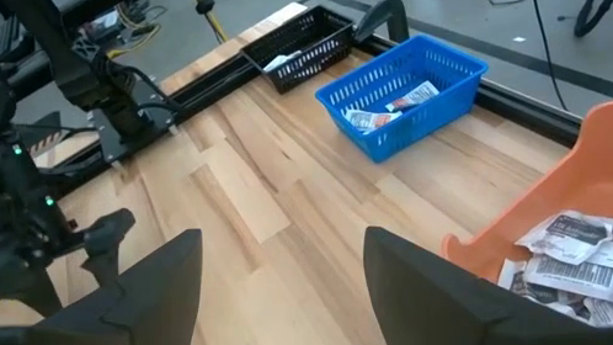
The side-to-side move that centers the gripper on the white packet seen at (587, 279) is 0.225m to the right.
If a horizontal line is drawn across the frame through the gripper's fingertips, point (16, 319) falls below it.
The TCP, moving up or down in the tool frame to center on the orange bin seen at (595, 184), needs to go 0.066m down.
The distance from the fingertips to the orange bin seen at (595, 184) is 0.356m.
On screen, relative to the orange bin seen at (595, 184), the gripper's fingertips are lower.
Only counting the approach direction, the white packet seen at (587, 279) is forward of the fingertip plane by 0.136m.
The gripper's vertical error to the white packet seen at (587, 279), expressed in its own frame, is 0.107m down.
